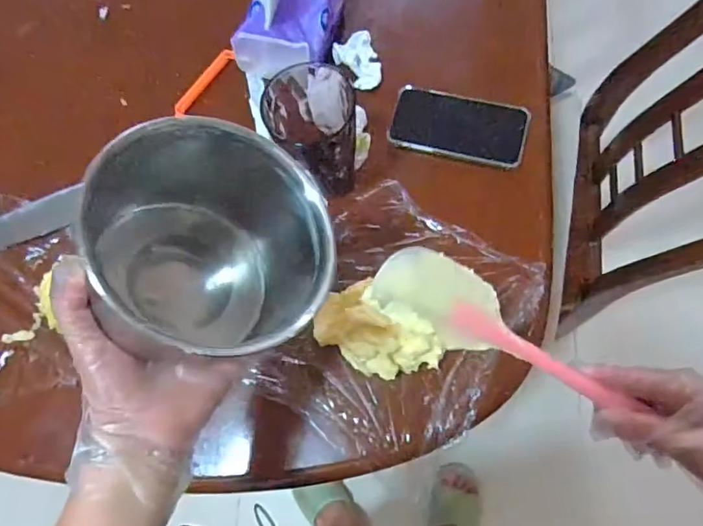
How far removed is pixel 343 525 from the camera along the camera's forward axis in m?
1.05

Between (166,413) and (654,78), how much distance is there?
813mm

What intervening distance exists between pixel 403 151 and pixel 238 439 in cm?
35.9

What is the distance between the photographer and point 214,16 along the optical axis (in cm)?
80.7

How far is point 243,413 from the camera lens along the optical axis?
0.51 metres

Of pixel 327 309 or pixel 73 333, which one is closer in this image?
pixel 73 333

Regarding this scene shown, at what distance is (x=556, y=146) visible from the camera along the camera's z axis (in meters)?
0.87

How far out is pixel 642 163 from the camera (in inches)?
28.97

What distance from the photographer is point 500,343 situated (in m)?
0.33

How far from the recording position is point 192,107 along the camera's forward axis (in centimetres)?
61.4

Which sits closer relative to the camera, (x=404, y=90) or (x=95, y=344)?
(x=95, y=344)

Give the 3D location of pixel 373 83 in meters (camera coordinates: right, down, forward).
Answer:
(0.026, -0.213, 0.601)

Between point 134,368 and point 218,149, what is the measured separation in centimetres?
16.7

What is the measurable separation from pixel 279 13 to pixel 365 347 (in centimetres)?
38.2

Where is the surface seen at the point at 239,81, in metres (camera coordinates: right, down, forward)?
(-0.140, -0.228, 0.636)

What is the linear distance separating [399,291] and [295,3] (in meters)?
0.41

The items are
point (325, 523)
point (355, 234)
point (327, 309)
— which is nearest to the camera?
point (327, 309)

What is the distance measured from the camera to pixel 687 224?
1.05m

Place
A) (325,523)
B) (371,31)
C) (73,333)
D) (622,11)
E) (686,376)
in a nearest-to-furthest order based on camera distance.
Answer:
(73,333)
(686,376)
(371,31)
(325,523)
(622,11)

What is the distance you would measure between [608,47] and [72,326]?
1689 millimetres

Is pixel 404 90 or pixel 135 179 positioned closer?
pixel 135 179

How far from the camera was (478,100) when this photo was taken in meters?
0.59

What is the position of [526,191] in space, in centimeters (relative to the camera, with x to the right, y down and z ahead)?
(19.5, -8.0, 56.2)
